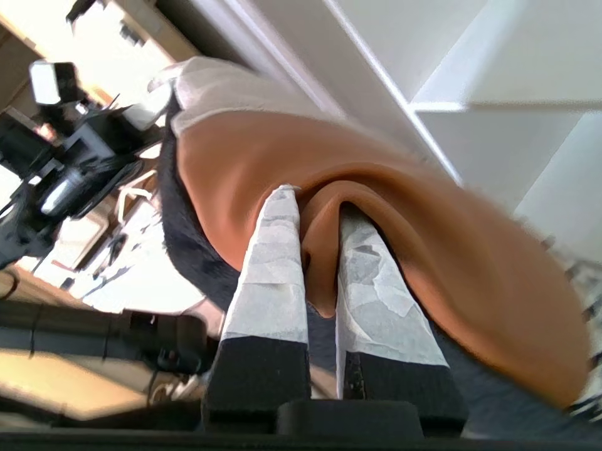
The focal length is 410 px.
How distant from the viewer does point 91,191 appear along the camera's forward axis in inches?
17.34

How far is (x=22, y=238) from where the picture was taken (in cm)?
45.0

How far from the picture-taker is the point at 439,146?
0.855 meters

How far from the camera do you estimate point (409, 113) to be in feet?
2.575

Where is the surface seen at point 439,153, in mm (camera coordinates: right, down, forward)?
(287, -150, 864)

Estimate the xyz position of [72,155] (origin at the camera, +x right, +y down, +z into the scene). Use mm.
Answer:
(-247, -76, 419)

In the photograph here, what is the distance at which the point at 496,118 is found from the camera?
0.895 metres

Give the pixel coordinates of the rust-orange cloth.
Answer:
[374, 187]

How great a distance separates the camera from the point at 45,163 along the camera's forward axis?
1.387 feet

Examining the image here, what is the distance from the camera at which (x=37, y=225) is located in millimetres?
450

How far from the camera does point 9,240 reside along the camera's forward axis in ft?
1.468
